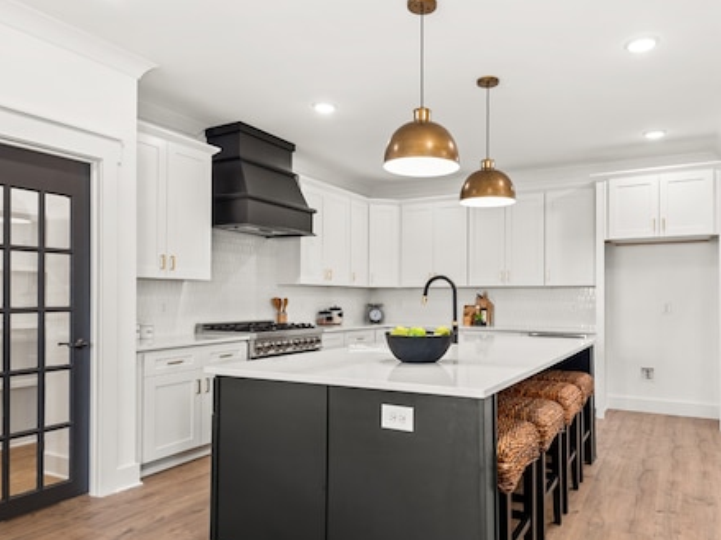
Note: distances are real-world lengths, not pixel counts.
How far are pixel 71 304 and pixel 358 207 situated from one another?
11.8ft

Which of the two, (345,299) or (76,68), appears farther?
(345,299)

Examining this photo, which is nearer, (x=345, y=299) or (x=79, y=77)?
(x=79, y=77)

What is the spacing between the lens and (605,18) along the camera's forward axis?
3.04m

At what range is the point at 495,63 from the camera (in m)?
3.66

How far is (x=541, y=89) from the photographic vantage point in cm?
406

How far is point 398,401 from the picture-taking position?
2.01 metres

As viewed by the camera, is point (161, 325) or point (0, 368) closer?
point (0, 368)

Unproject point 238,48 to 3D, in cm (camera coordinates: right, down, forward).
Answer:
(-74, -137, 363)

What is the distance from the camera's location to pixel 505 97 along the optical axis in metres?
4.25

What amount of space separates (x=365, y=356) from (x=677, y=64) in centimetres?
282

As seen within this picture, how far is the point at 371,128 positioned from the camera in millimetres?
5113

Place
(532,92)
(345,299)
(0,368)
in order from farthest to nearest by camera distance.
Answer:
(345,299) → (532,92) → (0,368)

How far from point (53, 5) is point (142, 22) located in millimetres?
421

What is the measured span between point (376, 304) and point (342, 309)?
0.69 meters

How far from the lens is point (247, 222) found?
4670mm

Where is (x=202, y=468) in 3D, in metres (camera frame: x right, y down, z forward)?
(-1.11, 1.42, 4.07)

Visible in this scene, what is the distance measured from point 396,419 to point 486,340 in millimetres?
2070

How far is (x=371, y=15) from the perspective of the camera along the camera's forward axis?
3147 mm

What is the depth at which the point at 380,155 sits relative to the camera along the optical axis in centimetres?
604

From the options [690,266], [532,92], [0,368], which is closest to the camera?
[0,368]

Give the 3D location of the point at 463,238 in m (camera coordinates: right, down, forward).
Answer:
(1.20, -0.36, 6.39)

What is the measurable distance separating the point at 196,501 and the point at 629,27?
147 inches
